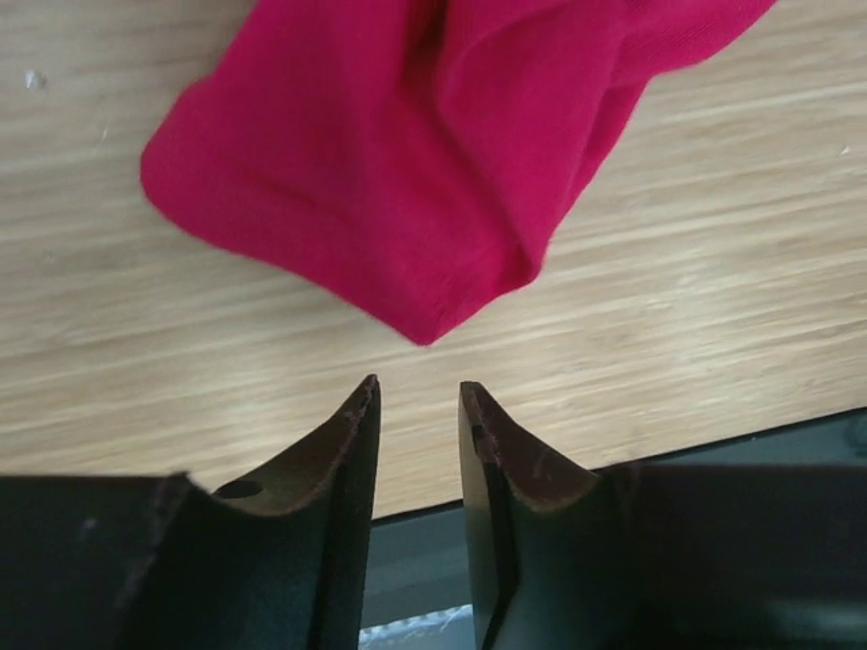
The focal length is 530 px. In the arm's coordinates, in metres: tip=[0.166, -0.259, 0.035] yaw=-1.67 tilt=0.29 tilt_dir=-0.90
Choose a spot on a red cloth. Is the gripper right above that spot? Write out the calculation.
Red cloth: pixel (396, 152)
Where the gripper would land: (406, 333)
Error right in the picture ≈ -0.004 m
Error up in the picture ≈ 0.067 m
Picture right, in the arm's axes = (cos(yaw), sin(yaw)) = (cos(-1.67), sin(-1.67)) = (-0.099, -0.995)
Picture up, in the arm's axes = (-sin(yaw), cos(yaw)) = (0.995, -0.099)
Move = error right * picture right + error up * picture up = -0.004 * (-0.099, -0.995) + 0.067 * (0.995, -0.099) = (0.067, -0.003) m
New position = tip + move = (0.166, -0.259) + (0.067, -0.003) = (0.233, -0.262) m
Distance to move = sqrt(0.067^2 + (-0.003)^2) = 0.067 m
Lined up (within 0.02 m)? 0.067 >= 0.02, so no
